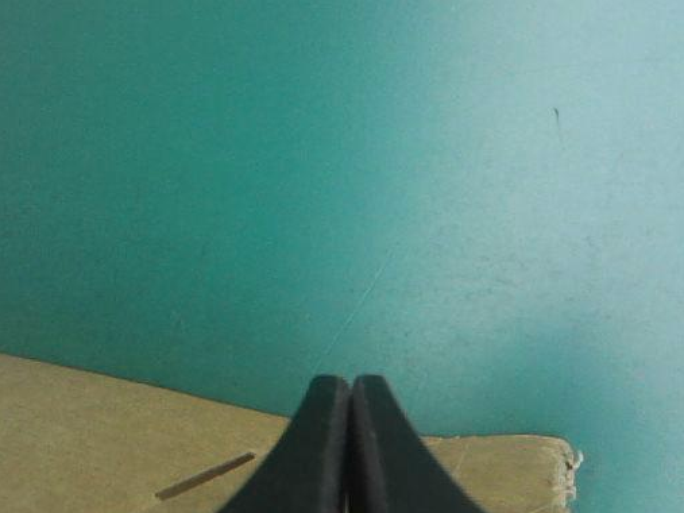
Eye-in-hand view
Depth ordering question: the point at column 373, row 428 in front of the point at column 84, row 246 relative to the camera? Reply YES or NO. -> YES
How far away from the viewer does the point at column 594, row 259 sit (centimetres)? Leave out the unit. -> 27.2
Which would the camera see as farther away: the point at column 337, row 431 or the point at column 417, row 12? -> point at column 417, row 12
